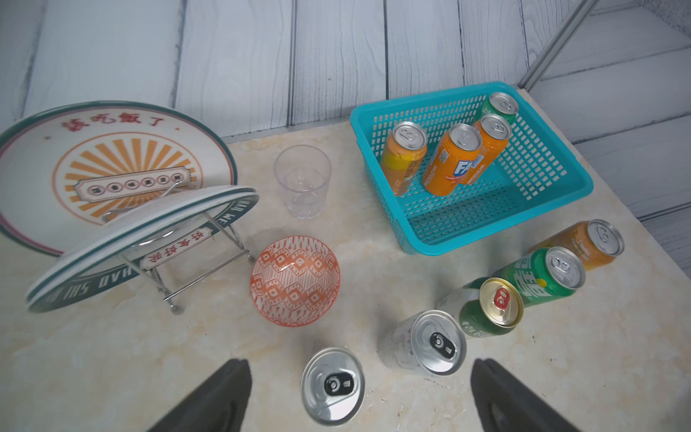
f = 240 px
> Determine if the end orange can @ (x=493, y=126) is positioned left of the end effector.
no
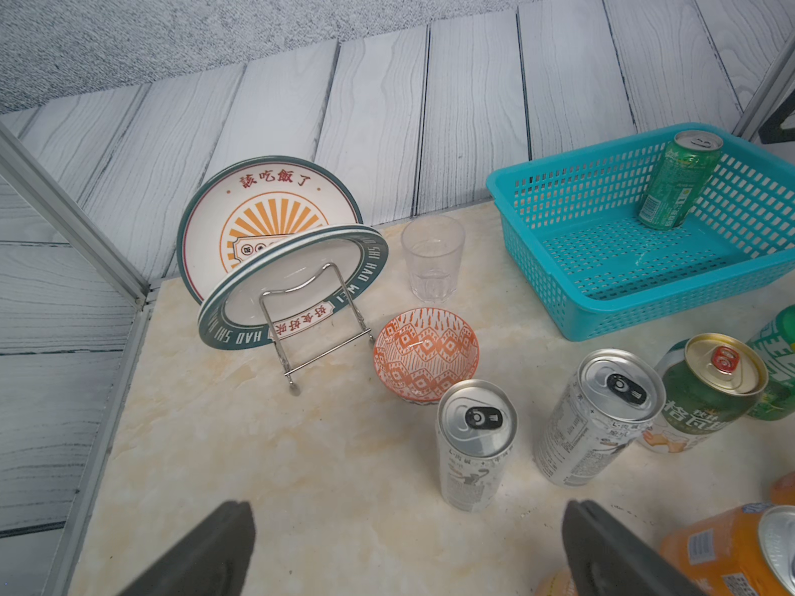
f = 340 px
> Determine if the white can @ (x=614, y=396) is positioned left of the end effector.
no
